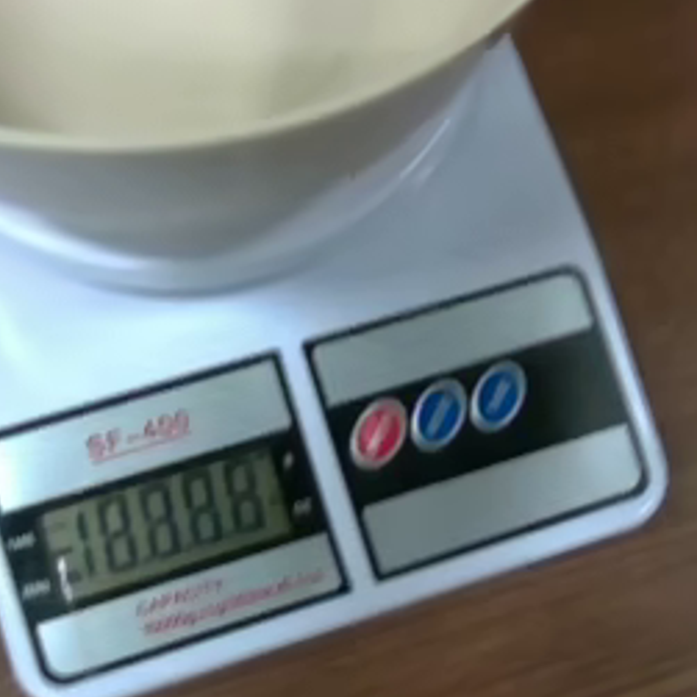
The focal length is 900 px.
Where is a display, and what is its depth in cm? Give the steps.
Location: (204, 512)
Opposite edges: (51, 562), (282, 489)
Span in the image = √((282 − 51)² + (562 − 489)²) = 242 px
Physical span ≈ 5.1 cm
Depth = focal length × physical span ÷ span in the image = 900 × 5.1 ÷ 242 = 19.0 cm
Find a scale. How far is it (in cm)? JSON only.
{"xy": [267, 456], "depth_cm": 19.7}
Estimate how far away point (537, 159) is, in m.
0.21
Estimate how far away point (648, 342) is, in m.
0.23
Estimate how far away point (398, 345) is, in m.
0.20
